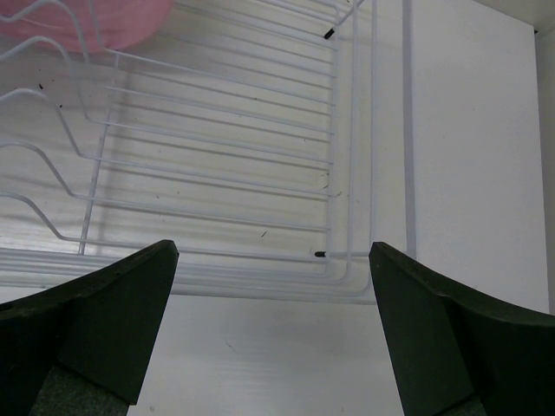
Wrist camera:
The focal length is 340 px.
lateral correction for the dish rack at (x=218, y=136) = left
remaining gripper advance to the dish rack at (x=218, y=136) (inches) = 7
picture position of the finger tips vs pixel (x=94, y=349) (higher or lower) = higher
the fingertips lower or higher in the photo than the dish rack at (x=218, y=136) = lower
